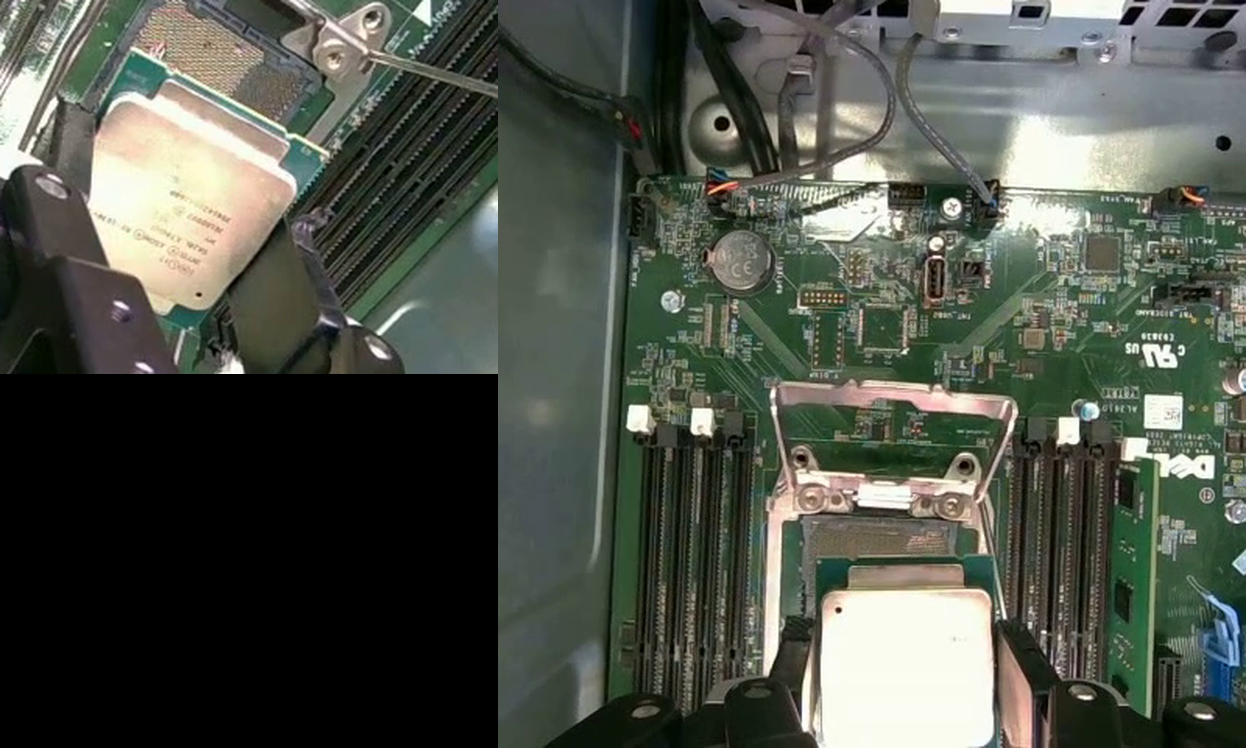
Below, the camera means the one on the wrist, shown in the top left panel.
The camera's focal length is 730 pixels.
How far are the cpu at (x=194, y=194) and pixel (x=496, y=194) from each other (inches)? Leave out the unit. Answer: 4.7
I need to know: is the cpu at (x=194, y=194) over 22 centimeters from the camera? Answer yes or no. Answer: No
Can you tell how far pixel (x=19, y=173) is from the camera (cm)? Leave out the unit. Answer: 10.4
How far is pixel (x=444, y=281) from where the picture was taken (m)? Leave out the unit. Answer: 0.228
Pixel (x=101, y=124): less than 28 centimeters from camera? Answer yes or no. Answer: Yes
